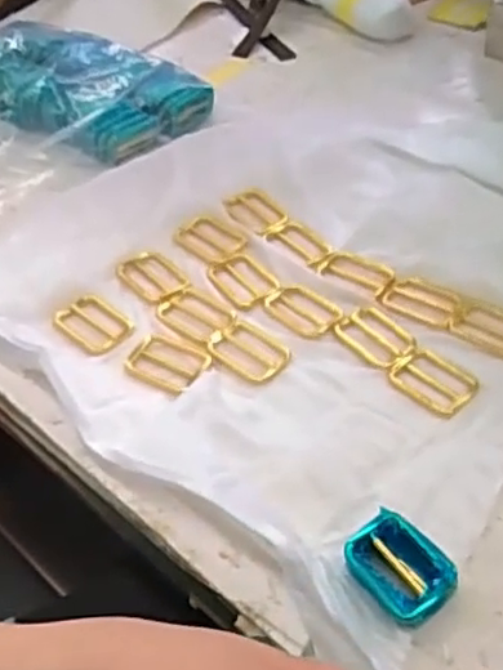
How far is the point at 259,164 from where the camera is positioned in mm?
553

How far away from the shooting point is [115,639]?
24.7 cm

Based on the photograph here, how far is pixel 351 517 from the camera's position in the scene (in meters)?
0.37

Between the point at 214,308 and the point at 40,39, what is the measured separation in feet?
1.11

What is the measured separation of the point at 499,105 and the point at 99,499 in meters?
0.41

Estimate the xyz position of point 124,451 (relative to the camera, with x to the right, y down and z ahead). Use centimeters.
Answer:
(-5.9, 5.5, 38.7)

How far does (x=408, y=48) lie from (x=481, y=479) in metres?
0.46

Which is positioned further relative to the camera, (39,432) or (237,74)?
(237,74)

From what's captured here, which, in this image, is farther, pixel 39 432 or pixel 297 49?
pixel 297 49

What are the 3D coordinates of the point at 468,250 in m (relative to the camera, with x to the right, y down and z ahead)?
(0.128, -0.050, 0.469)

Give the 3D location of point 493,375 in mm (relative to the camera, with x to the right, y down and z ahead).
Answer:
(127, 21, 419)

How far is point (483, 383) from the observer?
416 mm

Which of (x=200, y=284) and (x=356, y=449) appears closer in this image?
(x=356, y=449)

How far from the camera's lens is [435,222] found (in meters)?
0.49

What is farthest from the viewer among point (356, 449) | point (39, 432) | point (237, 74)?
point (237, 74)

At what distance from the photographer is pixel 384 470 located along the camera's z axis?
38.7 cm

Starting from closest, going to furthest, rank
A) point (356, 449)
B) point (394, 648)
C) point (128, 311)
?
point (394, 648) < point (356, 449) < point (128, 311)

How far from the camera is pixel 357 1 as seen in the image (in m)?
0.68

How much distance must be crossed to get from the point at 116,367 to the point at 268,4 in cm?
42.6

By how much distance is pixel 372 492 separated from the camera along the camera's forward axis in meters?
0.38

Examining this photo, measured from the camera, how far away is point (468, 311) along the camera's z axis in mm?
453

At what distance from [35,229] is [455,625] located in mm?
333

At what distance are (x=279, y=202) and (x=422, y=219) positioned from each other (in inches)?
3.80
